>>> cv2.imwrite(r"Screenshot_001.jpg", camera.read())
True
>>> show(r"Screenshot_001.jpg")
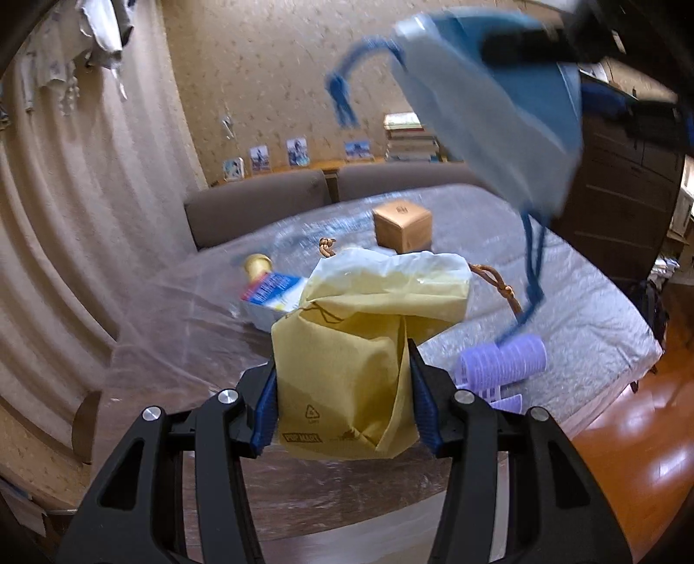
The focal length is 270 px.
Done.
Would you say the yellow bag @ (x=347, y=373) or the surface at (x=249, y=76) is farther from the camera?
The surface at (x=249, y=76).
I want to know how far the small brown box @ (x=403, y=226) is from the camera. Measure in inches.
Approximately 11.9 inches.
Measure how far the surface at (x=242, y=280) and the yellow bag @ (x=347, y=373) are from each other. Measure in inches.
Approximately 11.8 inches.
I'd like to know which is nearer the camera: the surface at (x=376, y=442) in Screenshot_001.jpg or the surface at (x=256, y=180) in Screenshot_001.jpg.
The surface at (x=376, y=442) in Screenshot_001.jpg.
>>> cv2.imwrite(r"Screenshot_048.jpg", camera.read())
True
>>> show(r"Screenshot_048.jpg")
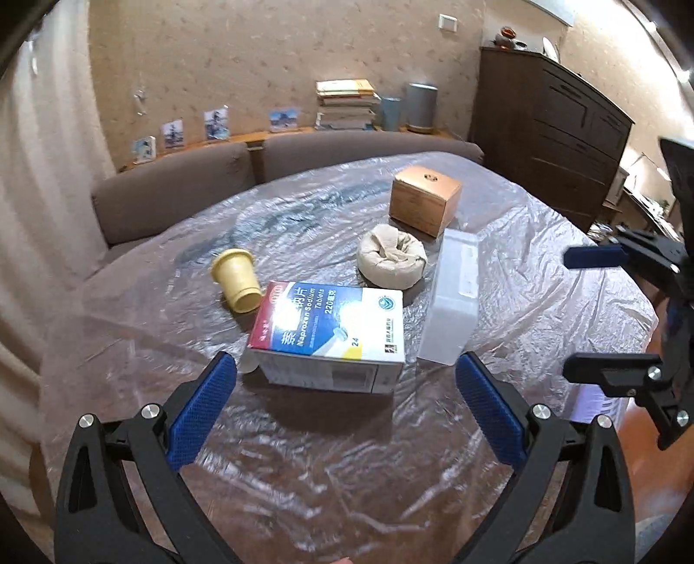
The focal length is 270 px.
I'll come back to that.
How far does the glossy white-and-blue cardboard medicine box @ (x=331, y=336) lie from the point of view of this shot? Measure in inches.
Approximately 5.0 inches.
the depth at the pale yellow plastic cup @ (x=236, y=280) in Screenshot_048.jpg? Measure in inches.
Approximately 7.0 inches.
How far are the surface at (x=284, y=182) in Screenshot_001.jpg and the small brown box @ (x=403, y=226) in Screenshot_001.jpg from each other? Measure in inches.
Approximately 41.4 inches.
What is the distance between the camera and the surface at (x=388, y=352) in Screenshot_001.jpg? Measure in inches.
Approximately 3.8 inches.
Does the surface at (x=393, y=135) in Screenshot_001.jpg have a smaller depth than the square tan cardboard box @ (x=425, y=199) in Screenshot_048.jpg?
Nope.
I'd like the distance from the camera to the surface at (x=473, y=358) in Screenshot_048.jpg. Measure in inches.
Approximately 3.8 inches.
